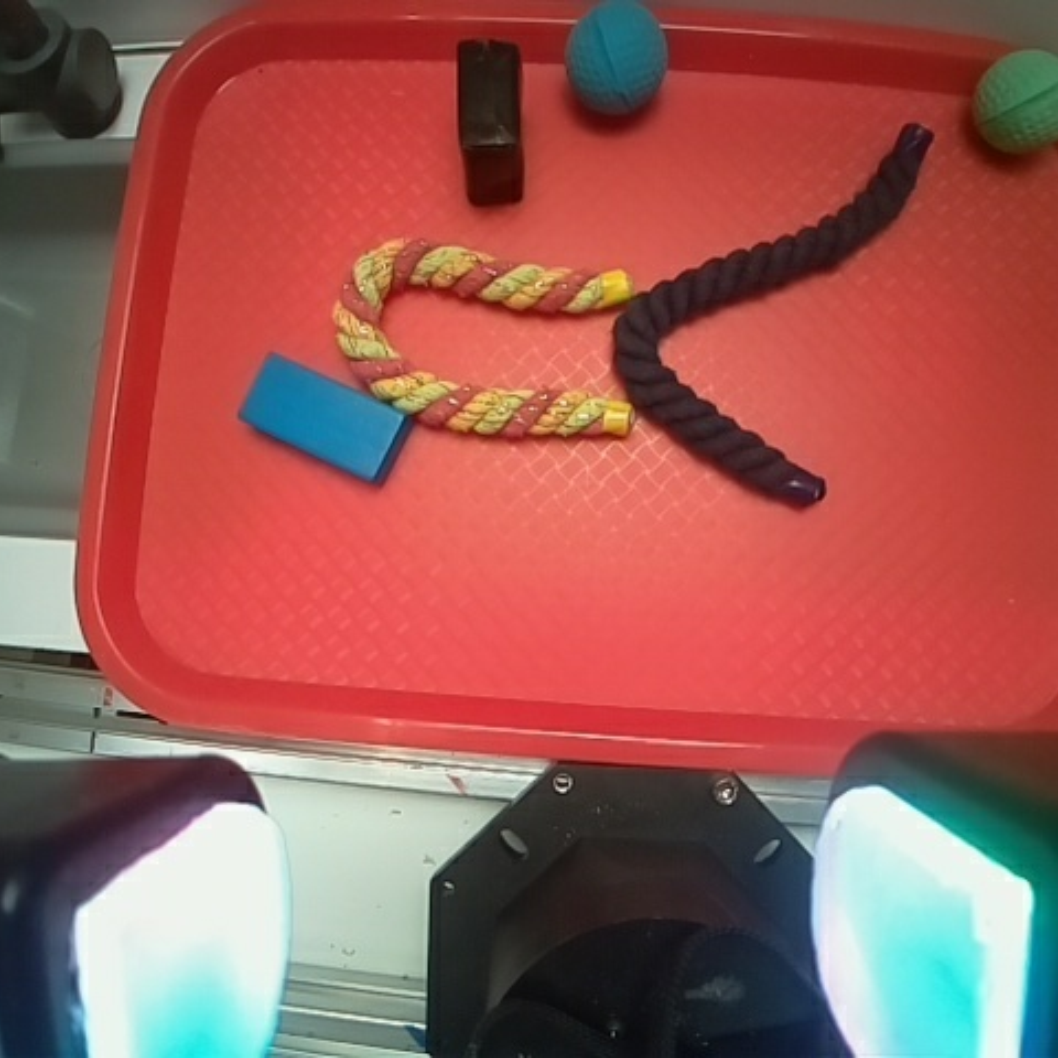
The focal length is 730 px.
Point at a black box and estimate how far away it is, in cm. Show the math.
Location: (492, 122)
Endpoints: (459, 123), (521, 122)
Size in pixels = √((521 - 459)² + (123 - 122)²) = 62 px
Physical size ≈ 2.3 cm
Distance from the camera = focal length × physical size / size in pixels = 730 × 2.3 / 62 = 27.1 cm
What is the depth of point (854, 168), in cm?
29.7
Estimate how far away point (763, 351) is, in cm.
28.9
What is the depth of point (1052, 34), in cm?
27.4
